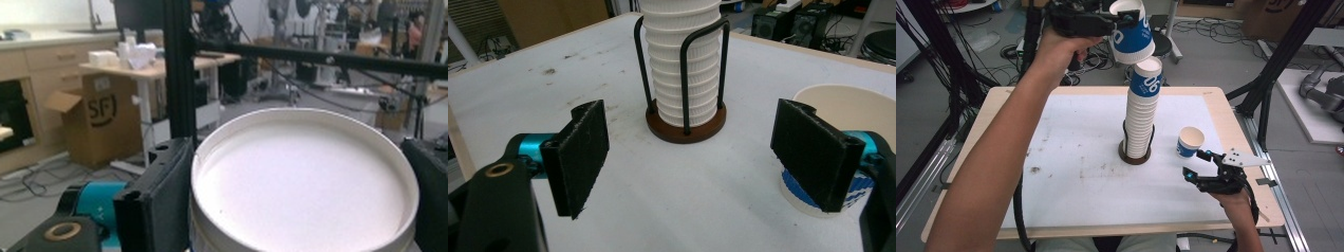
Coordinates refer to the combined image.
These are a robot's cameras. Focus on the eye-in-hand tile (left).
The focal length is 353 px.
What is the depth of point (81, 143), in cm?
243.1
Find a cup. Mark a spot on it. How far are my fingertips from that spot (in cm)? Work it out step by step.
Where the fingertips would meet: pixel (295, 181), depth ≈ 11.4 cm
Cup: pixel (303, 189), depth ≈ 9.2 cm
Forward = object depth - fingertip depth = 9.2 - 11.4 = -2.2 cm
Right of the fingertips ≈ 0.0 cm
Down from the fingertips ≈ 0.1 cm
Total distance = sqrt(forward^2 + right^2 + down^2) = sqrt((-2.2)^2 + 0.0^2 + 0.1^2) = 2.2 cm
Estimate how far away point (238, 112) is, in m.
3.776
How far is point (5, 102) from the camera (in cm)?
228.1
